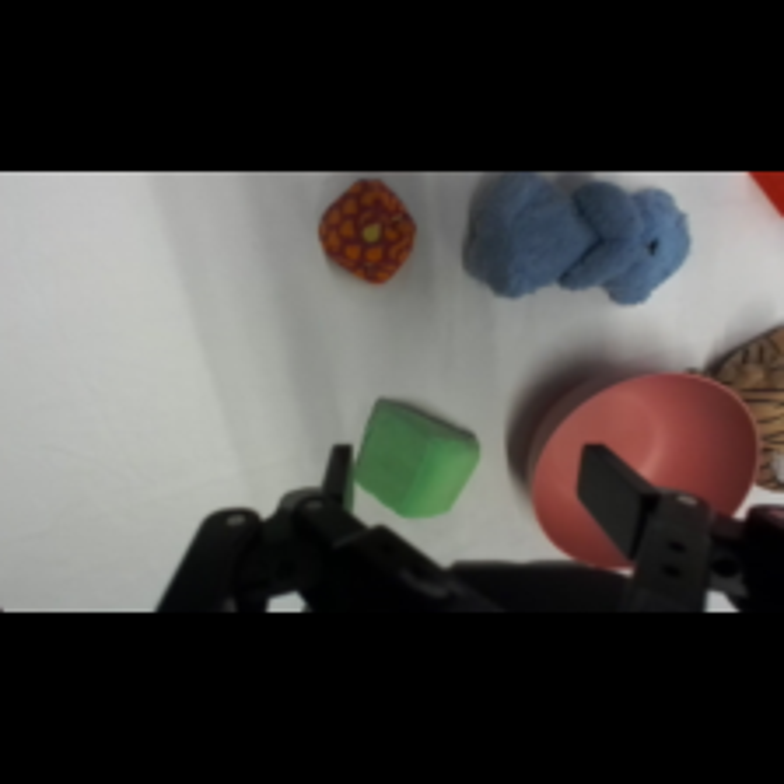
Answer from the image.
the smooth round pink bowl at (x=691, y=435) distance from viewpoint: 35.9 centimeters.
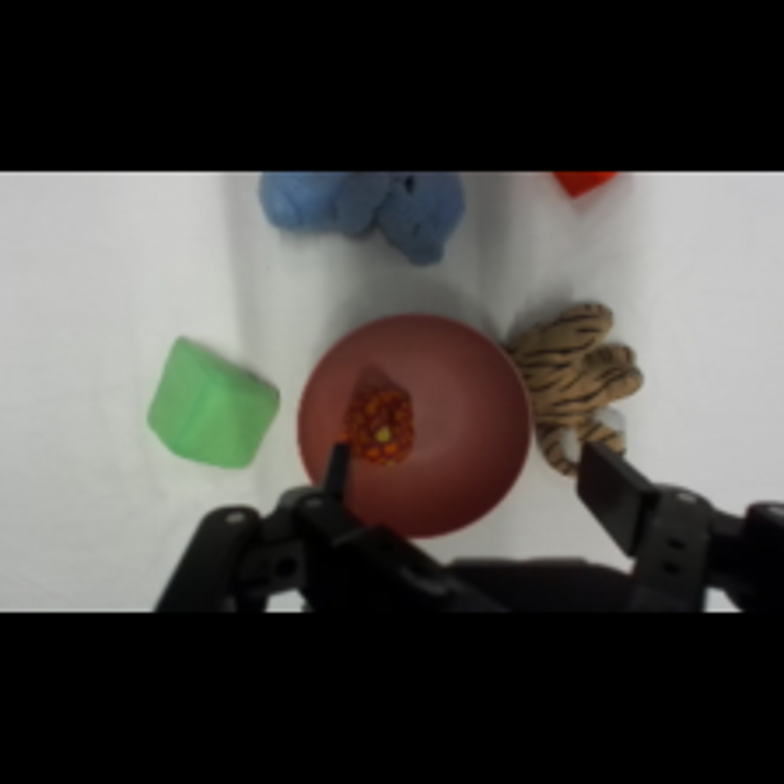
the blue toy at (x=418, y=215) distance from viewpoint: 29.7 centimeters.
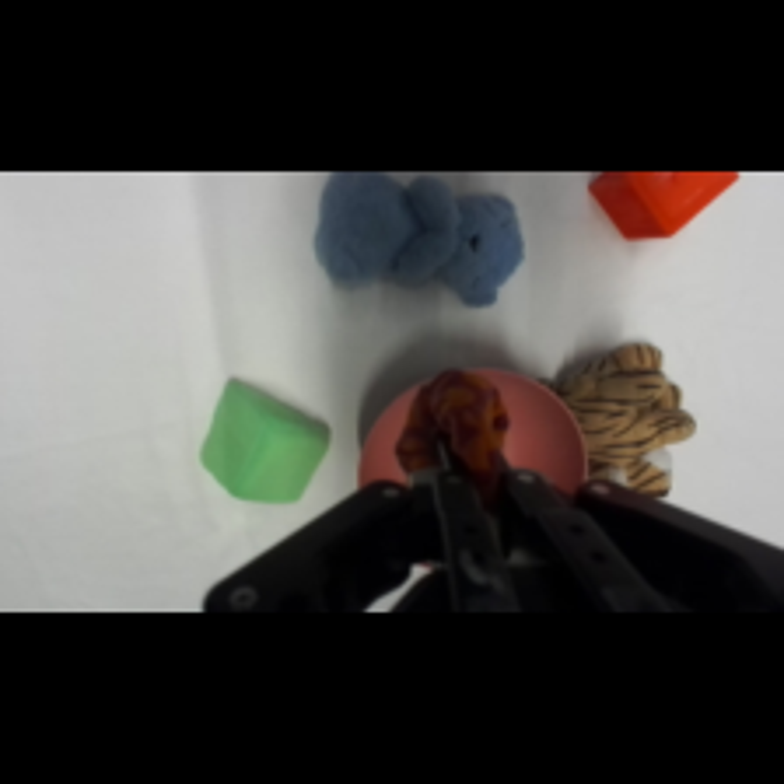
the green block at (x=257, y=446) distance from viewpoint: 32.9 centimeters.
